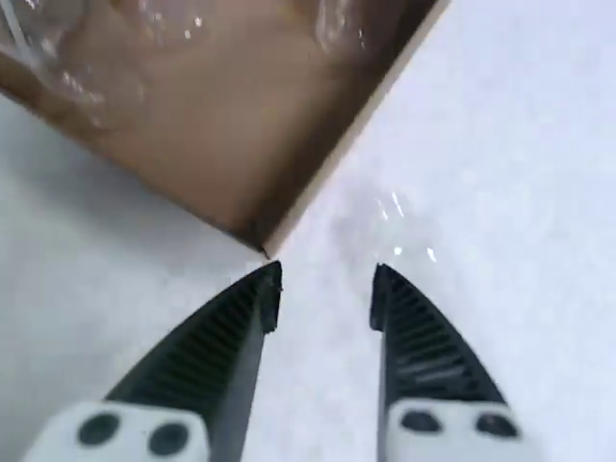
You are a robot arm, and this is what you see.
Of point 523,318 and point 450,40, which has the smaller depth?
Answer: Point 523,318
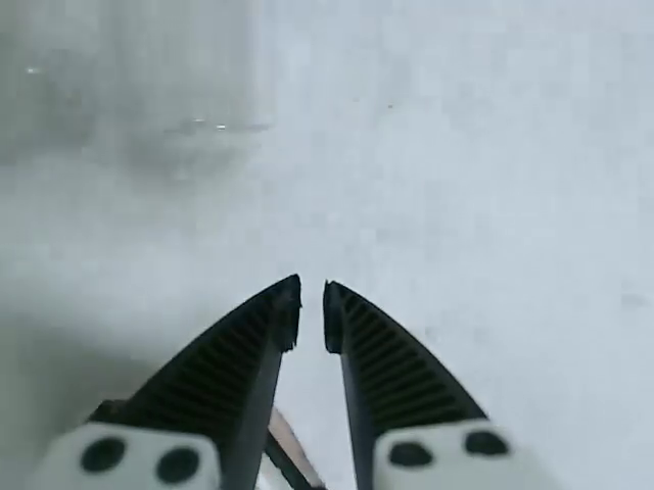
Of point 67,237 and point 617,388, which has the smaller depth?
Answer: Point 67,237
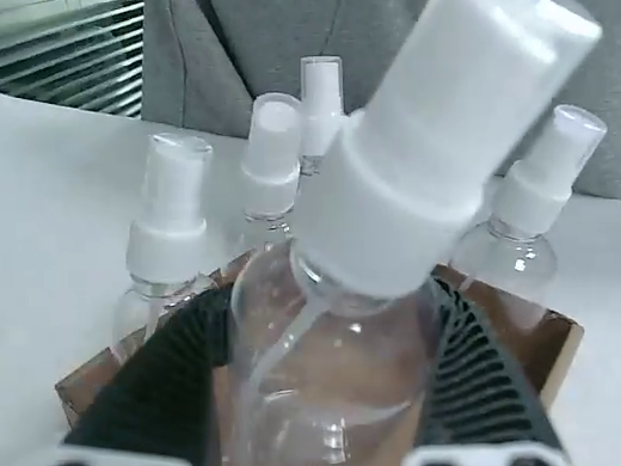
Of point 170,292 and point 591,454, which has the smaller depth?
Answer: Point 170,292
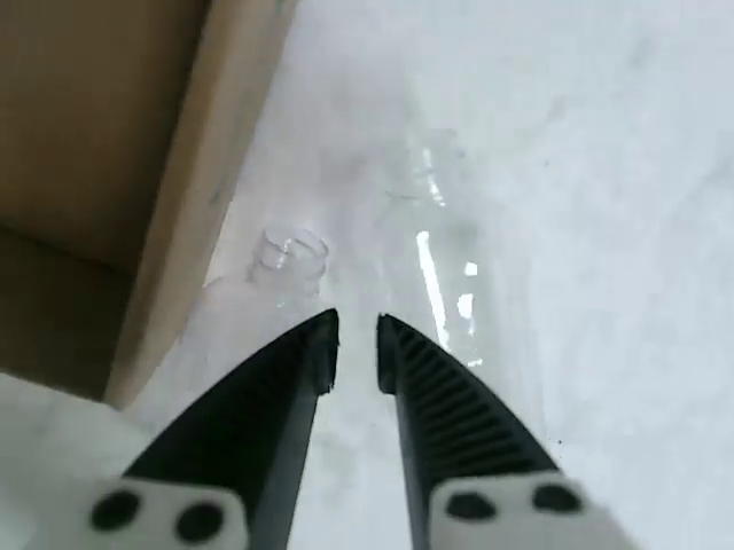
Of point 73,442 and point 557,126, which has the smaller depth?
Answer: Point 557,126
